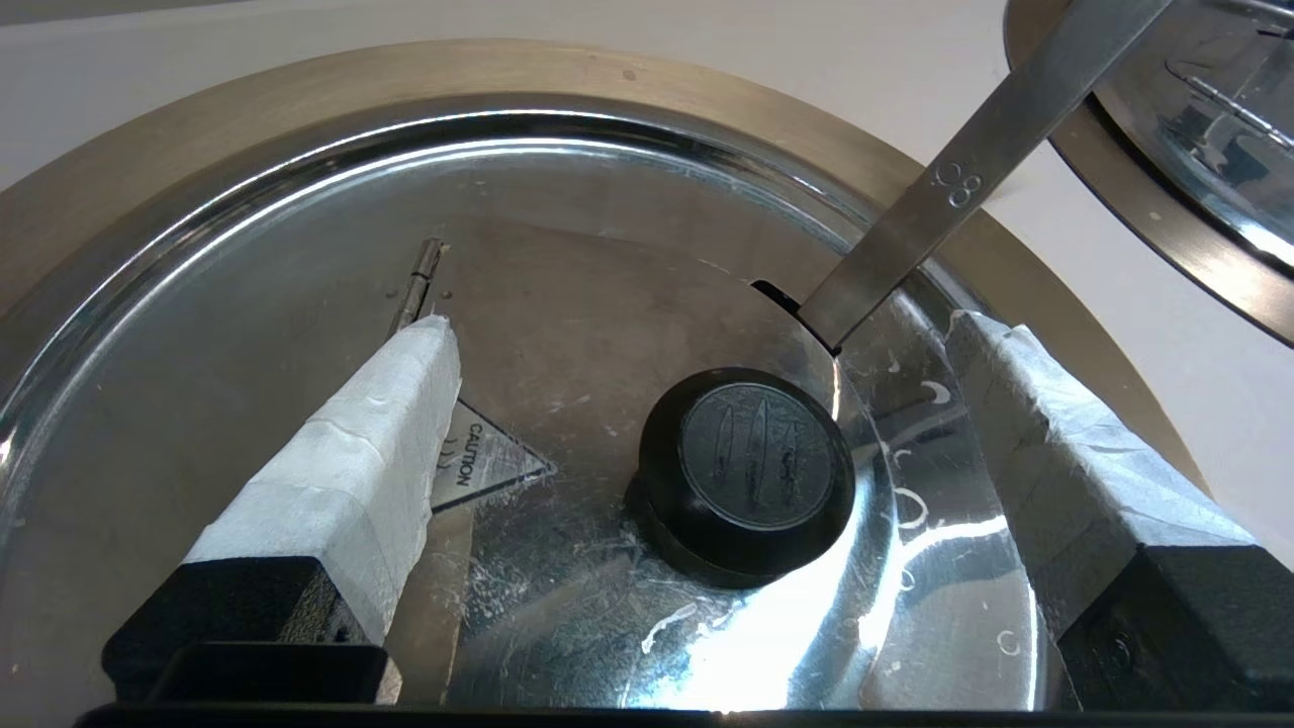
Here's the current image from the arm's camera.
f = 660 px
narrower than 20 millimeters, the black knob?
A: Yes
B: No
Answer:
B
